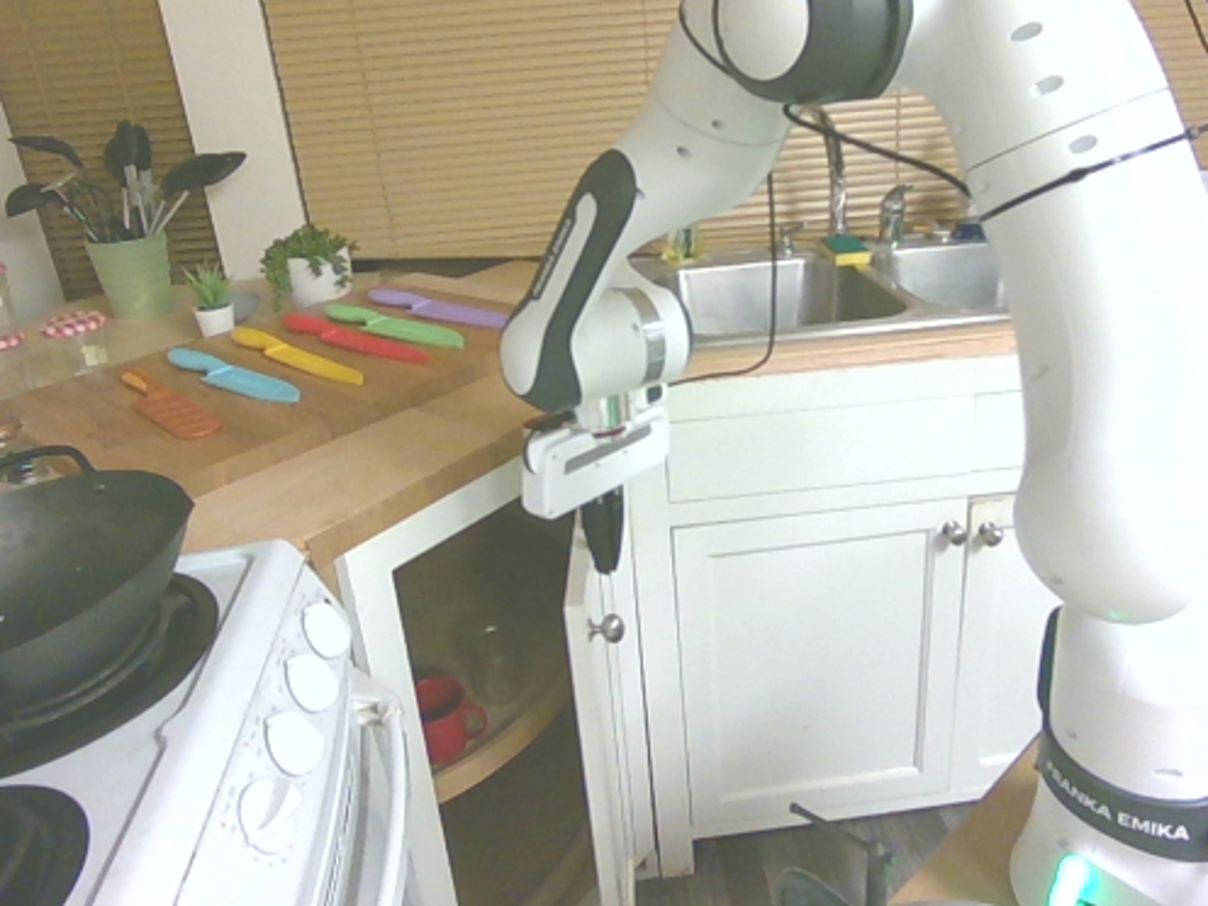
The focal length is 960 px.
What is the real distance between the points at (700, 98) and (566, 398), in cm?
28.5
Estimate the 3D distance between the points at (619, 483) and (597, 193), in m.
0.39
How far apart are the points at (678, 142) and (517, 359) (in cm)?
24.2
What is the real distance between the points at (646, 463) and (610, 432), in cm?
8.9
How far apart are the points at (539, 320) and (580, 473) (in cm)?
22.1
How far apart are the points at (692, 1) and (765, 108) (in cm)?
8.8
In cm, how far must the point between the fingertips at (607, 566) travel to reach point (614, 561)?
1.3
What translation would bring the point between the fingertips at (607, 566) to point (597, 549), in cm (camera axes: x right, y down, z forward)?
-1.0, -2.2, -1.7
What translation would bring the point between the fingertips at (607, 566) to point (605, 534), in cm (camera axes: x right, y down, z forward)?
-0.2, -3.9, -2.6
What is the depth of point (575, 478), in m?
0.97
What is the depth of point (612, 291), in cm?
89.8
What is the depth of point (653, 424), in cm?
105.9
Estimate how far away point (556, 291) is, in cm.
79.1
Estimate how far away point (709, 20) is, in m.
0.65
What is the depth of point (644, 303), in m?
0.88
